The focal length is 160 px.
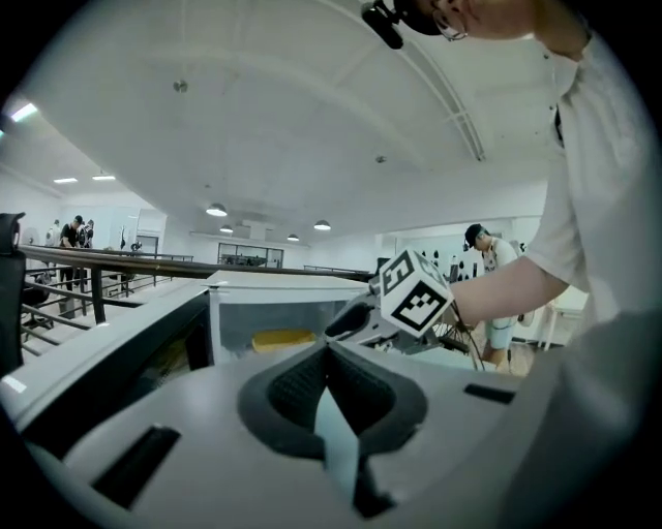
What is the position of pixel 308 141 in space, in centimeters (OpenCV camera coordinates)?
(-43.3, -241.5, 257.3)

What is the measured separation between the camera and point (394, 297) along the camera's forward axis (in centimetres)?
16.0

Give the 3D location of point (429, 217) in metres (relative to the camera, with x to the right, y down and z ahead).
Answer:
(2.498, -1.185, 3.483)

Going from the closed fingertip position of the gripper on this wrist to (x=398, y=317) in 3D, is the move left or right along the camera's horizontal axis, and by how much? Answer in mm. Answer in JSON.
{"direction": "right", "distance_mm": 68}

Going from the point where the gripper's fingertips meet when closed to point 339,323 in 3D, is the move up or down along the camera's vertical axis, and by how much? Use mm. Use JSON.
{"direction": "down", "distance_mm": 48}

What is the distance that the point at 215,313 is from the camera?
0.747 ft

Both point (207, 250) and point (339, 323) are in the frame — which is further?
point (207, 250)

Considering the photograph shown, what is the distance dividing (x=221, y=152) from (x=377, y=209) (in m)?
4.165

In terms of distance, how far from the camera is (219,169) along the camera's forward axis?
2.935 meters

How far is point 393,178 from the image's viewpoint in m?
3.544

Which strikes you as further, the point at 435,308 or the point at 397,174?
the point at 397,174

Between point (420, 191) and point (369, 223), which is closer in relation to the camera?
point (420, 191)

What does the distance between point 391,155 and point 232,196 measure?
4496mm

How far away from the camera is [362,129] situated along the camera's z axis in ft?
7.463

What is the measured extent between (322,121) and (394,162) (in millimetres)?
1802

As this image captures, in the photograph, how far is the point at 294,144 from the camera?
103.34 inches

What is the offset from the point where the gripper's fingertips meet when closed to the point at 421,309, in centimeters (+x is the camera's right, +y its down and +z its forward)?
(9.3, -0.3, 4.7)

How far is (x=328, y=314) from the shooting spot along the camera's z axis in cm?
43.4

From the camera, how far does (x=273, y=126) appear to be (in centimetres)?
216.1

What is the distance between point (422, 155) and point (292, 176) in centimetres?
308.0

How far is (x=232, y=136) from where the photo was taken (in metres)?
2.171

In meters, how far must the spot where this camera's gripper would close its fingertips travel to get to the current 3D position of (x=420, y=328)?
0.114

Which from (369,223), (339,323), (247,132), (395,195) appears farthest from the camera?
(369,223)

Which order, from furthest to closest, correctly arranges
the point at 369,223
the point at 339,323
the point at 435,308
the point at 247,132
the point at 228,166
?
the point at 369,223, the point at 228,166, the point at 247,132, the point at 339,323, the point at 435,308

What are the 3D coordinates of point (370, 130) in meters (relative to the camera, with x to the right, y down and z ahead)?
(0.722, -2.429, 2.277)

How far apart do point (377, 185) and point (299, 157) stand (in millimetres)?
2136

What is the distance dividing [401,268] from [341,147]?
11.448 feet
